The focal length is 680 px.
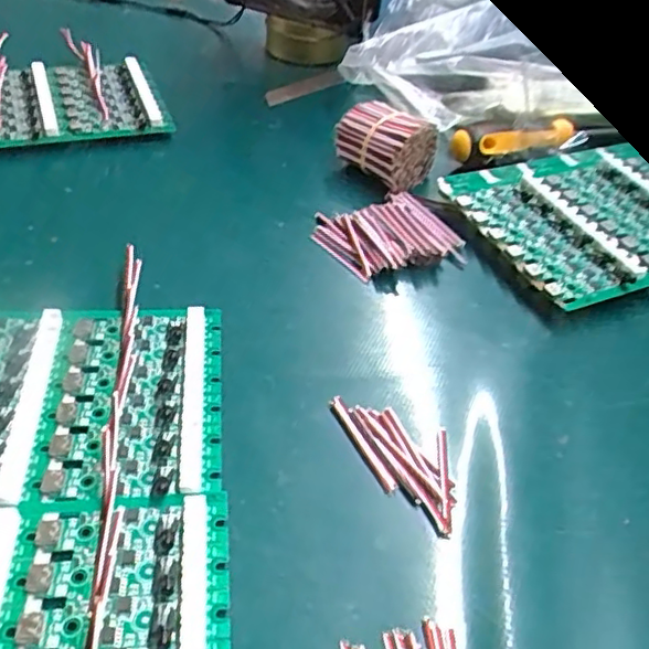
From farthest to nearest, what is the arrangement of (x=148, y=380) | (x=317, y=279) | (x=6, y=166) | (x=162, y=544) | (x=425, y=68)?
(x=425, y=68)
(x=6, y=166)
(x=317, y=279)
(x=148, y=380)
(x=162, y=544)

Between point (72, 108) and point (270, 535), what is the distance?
1.059 ft

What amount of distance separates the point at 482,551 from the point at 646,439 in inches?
3.60

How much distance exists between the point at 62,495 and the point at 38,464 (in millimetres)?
18

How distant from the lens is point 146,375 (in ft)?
0.940

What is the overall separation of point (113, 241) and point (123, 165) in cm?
8.0

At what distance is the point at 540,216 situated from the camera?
1.203ft

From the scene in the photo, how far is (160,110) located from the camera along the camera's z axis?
43.5cm

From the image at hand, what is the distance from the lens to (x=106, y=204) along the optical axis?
390 mm

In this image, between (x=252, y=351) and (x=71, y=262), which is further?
(x=71, y=262)

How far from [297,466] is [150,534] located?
0.060 metres

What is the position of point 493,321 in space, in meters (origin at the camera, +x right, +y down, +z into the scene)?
(0.081, -0.001, 0.325)

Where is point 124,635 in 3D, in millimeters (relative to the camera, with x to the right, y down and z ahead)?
(-62, 96, 210)

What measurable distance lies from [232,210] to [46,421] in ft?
0.551

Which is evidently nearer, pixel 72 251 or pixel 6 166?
pixel 72 251

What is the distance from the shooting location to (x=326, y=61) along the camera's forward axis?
0.514 m

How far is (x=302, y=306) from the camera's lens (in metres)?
0.326

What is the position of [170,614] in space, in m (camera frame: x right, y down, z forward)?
(-0.048, 0.090, 0.213)

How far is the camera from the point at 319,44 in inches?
19.73

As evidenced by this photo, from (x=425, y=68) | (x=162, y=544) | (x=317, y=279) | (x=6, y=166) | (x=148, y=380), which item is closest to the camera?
(x=162, y=544)

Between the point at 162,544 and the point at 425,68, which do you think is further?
the point at 425,68

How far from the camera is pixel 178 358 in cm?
29.3

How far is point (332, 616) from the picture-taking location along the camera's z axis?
0.221 metres
